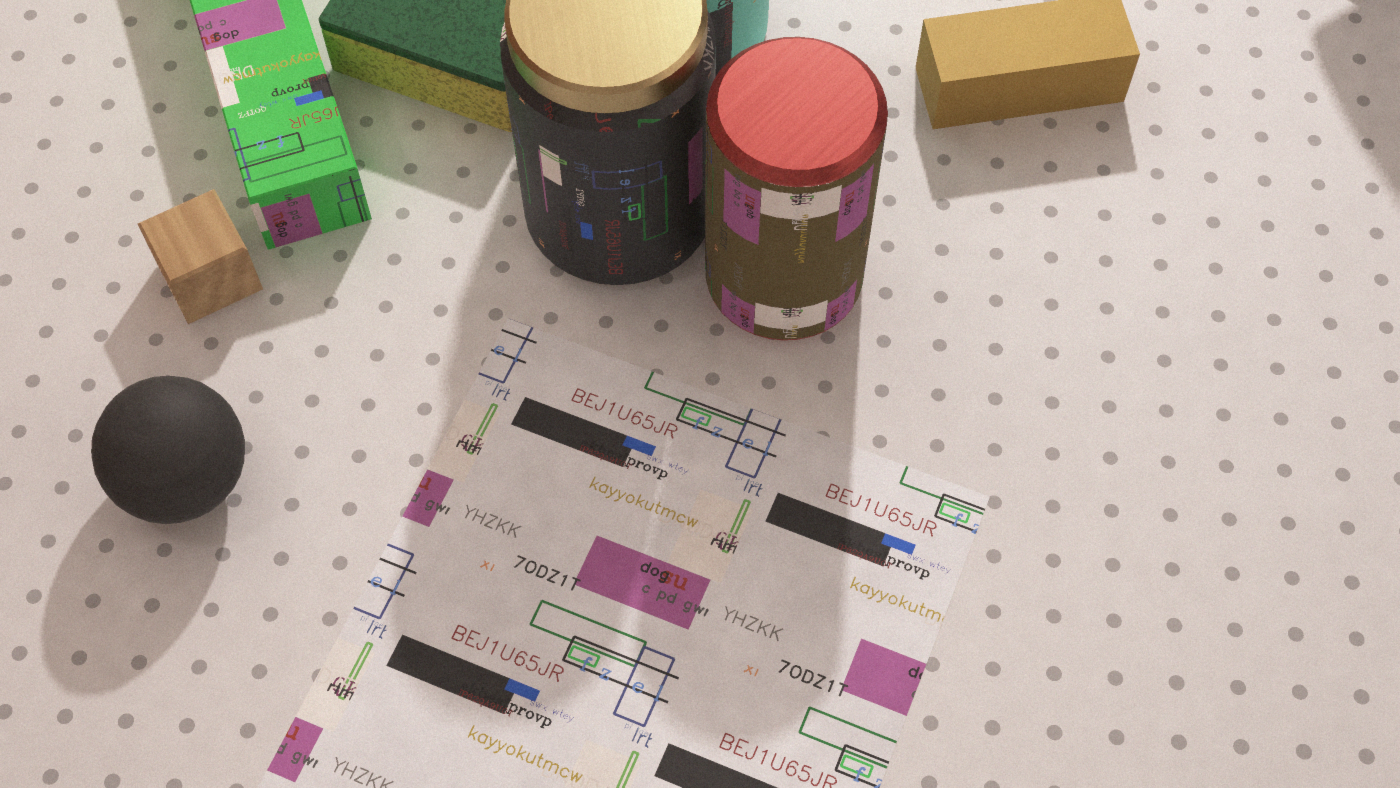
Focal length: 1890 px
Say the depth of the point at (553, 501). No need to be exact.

Around 0.74 meters.

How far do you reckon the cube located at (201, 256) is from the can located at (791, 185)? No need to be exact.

Around 0.25 meters.

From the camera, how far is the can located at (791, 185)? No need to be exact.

Around 0.67 meters.

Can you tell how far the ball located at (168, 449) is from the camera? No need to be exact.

Around 0.69 meters.

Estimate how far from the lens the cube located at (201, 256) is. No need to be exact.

Around 0.75 meters.

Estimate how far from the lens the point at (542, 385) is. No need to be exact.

Around 0.77 meters.

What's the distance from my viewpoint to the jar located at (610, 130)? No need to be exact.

Around 0.68 meters.

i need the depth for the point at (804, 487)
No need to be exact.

Around 0.75 meters.

